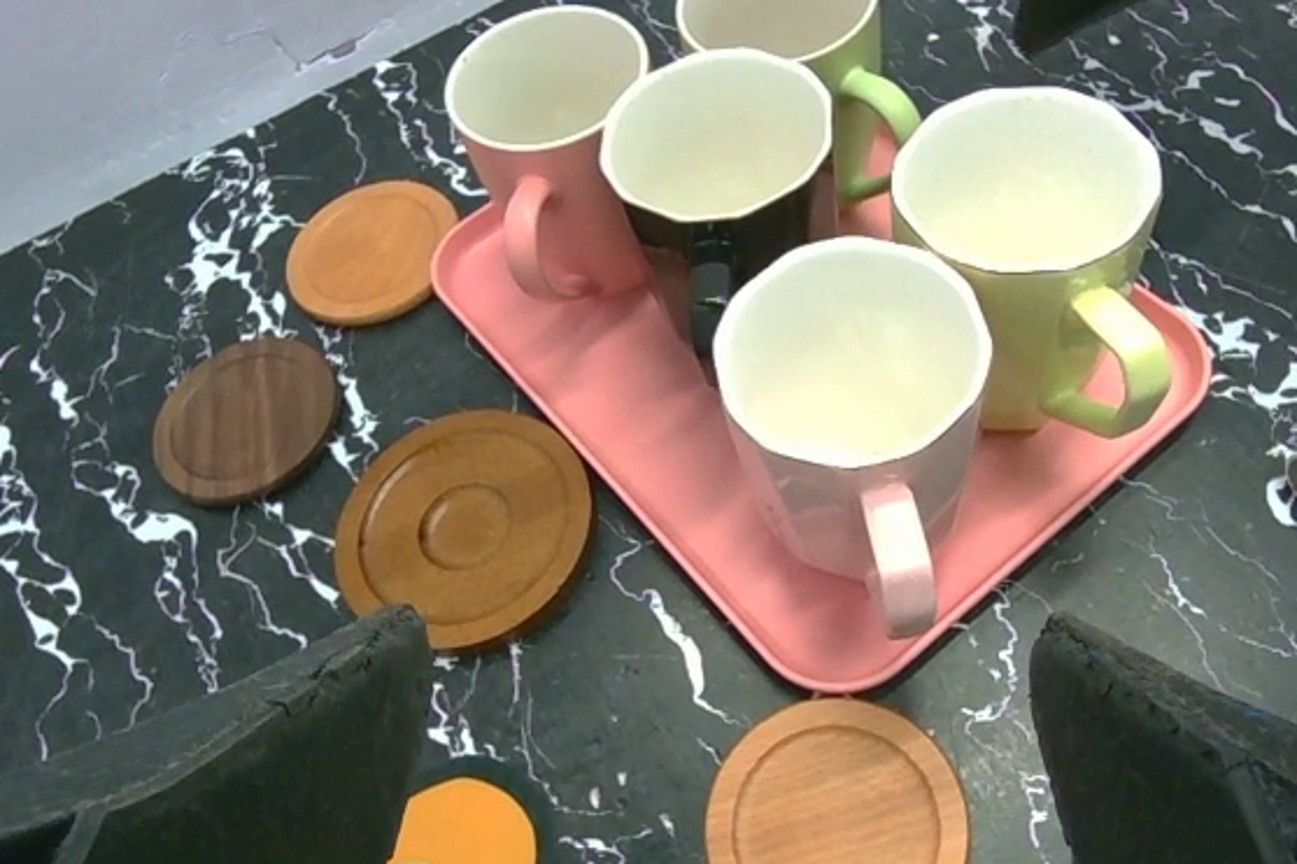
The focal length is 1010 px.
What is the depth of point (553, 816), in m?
0.361
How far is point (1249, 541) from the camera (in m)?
0.372
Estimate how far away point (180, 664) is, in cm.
41.2
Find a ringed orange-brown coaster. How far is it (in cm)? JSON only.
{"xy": [832, 802], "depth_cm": 34.5}
